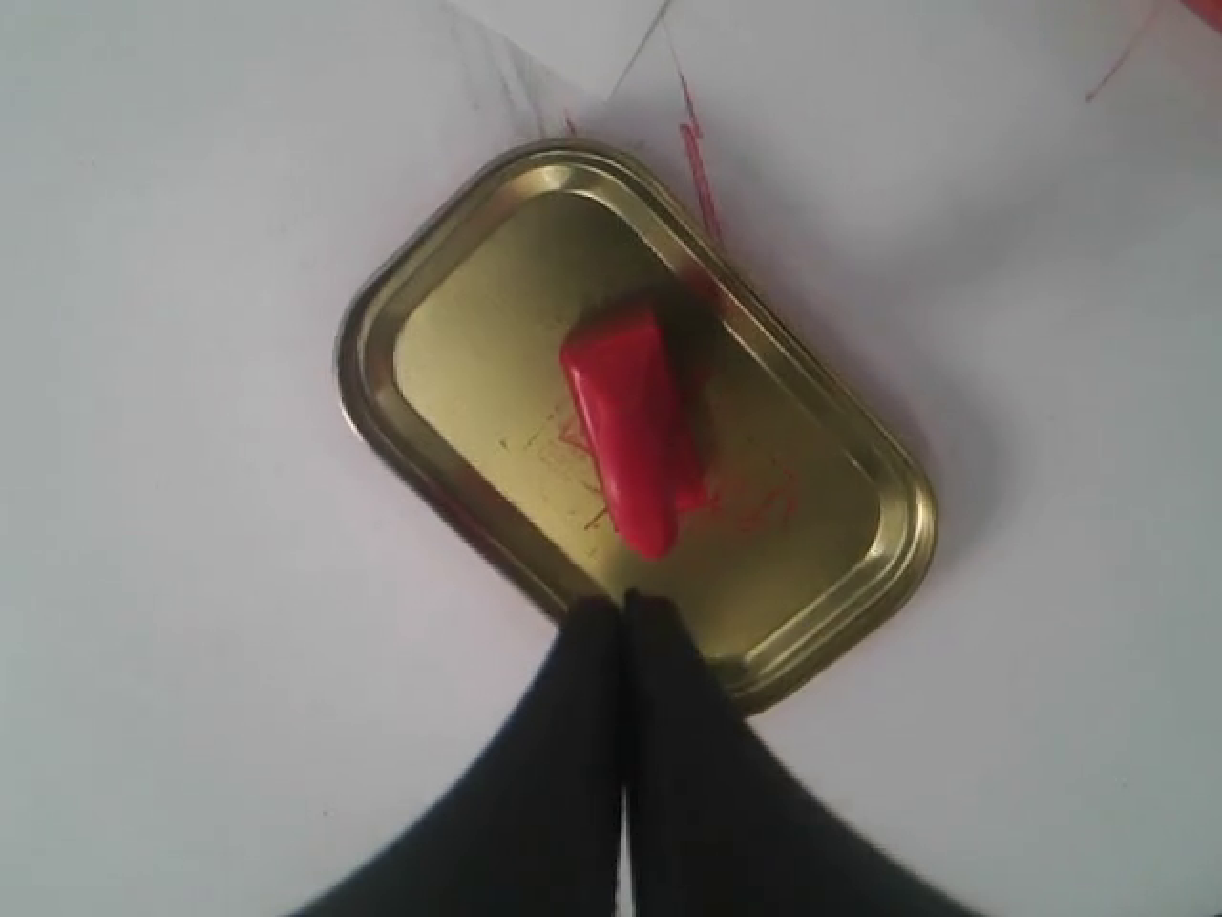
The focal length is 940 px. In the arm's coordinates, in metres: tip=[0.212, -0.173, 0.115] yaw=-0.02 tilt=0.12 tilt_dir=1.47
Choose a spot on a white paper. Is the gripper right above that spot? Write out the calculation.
White paper: pixel (587, 39)
Going straight down, the gripper lands at: (613, 482)
Gap right in the picture: about -0.005 m
Gap up in the picture: about 0.088 m
Picture right, in the arm's axes = (cos(yaw), sin(yaw)) = (cos(-0.02), sin(-0.02)) = (1.000, -0.020)
Picture up, in the arm's axes = (-sin(yaw), cos(yaw)) = (0.020, 1.000)
Move = gap right * picture right + gap up * picture up = -0.005 * (1.000, -0.020) + 0.088 * (0.020, 1.000) = (-0.003, 0.088) m
New position = tip + move = (0.212, -0.173) + (-0.003, 0.088) = (0.209, -0.085) m
Length of the move = sqrt((-0.003)^2 + 0.088^2) = 0.088 m
Lined up (within 0.02 m)? 0.088 >= 0.02, so no
